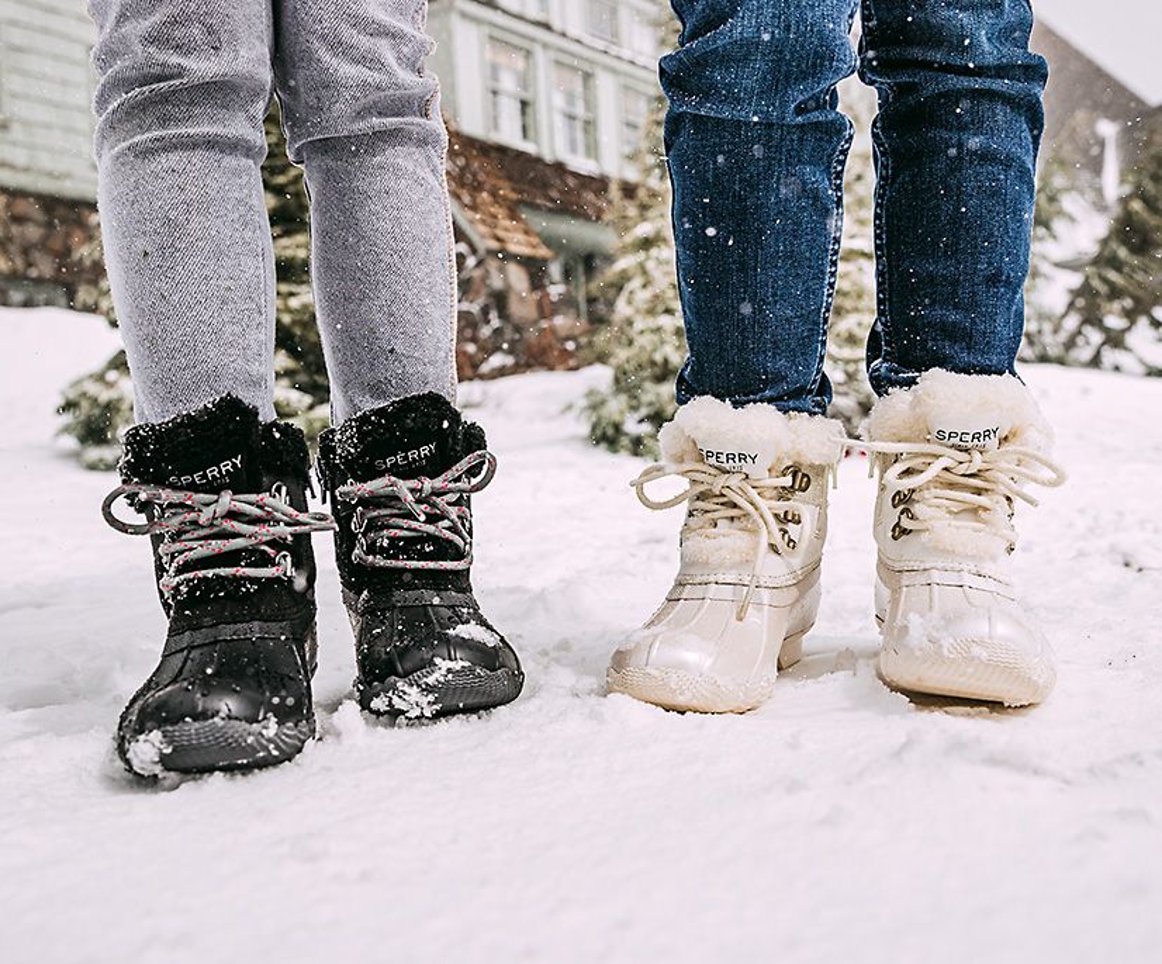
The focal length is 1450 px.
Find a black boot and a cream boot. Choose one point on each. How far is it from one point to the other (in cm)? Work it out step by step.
Black boot: at (224, 590), depth: about 66.9 cm
Cream boot: at (958, 536), depth: about 72.4 cm
Gap in the image plane: about 35.5 cm
Depth gap = 72.4 - 66.9 = 5.5 cm
Straight-line distance = sqrt(gap in the image plane^2 + depth gap^2) = sqrt(35.5^2 + 5.5^2) = 35.9 cm
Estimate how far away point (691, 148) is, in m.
0.751
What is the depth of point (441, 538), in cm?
72.3
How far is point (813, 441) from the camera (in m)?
0.754
